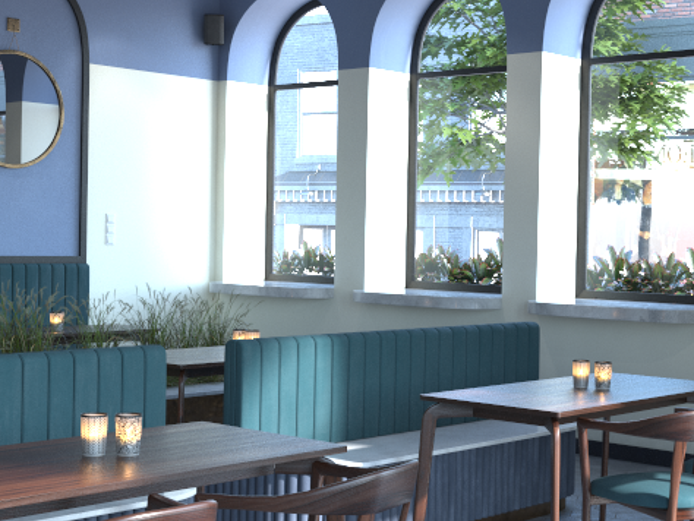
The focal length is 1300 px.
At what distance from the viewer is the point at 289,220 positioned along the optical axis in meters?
11.1

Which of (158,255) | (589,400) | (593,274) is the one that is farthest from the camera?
(158,255)

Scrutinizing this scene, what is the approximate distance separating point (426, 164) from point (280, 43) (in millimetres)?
1970

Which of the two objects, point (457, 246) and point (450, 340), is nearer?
point (450, 340)

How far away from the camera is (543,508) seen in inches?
259

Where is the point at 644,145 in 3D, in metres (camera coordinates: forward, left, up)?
(8.73, -2.02, 0.78)

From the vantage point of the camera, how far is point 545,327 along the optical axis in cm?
869

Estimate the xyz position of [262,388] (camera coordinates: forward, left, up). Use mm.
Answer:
(5645, 362, -554)

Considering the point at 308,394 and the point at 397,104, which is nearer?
the point at 308,394

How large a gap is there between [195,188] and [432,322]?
2.61 m

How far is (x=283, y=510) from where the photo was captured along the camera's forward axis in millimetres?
3407

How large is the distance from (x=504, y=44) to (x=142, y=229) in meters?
3.23

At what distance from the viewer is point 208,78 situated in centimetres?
1092

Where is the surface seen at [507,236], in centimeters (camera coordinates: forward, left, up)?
(891, -111, 17)

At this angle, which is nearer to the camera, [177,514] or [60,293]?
[177,514]

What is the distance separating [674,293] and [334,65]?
365 cm

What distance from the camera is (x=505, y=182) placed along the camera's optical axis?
29.3 feet

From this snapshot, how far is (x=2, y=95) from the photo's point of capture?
9.52m

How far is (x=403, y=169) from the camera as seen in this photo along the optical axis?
1013 centimetres

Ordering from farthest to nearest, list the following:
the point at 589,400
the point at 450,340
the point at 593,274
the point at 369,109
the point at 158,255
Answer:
the point at 158,255 > the point at 369,109 > the point at 593,274 > the point at 450,340 > the point at 589,400

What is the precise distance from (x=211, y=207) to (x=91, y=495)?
24.7 ft

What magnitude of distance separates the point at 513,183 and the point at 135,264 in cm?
326

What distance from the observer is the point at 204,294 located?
10948 millimetres
